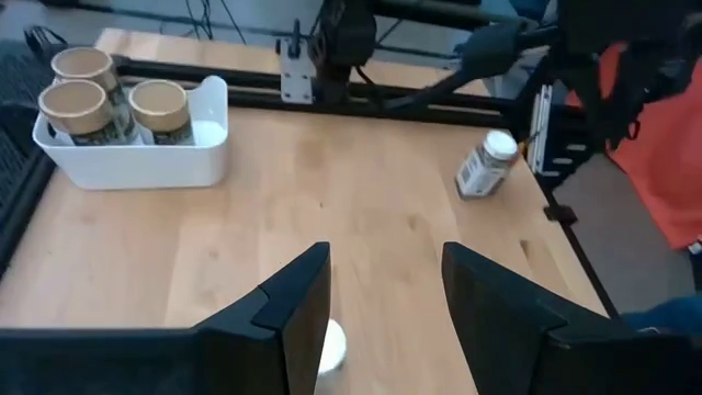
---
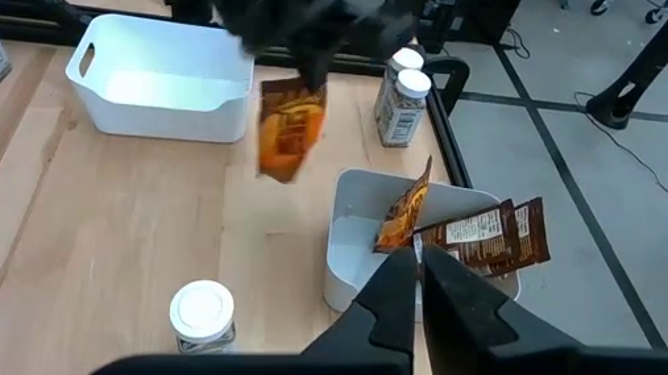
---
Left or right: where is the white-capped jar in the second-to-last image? right
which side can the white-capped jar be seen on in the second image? left
